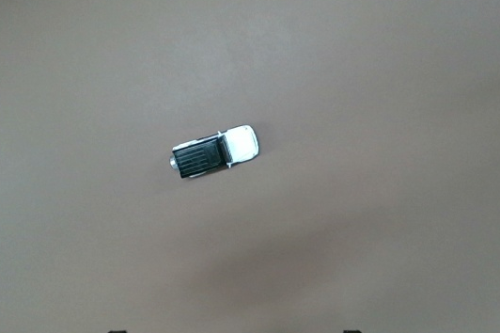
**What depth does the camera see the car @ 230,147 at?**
It's 54.8cm away.

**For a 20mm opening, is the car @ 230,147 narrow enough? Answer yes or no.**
no

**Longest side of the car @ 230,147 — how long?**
close to 13.6cm

